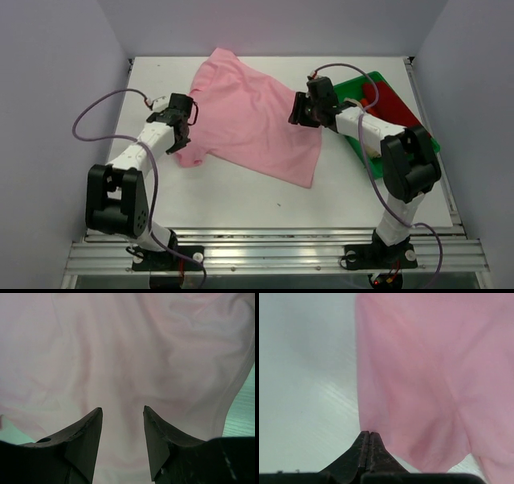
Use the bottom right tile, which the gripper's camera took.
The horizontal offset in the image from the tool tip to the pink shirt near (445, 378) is 7cm to the right.
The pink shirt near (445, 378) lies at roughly 19cm from the camera.
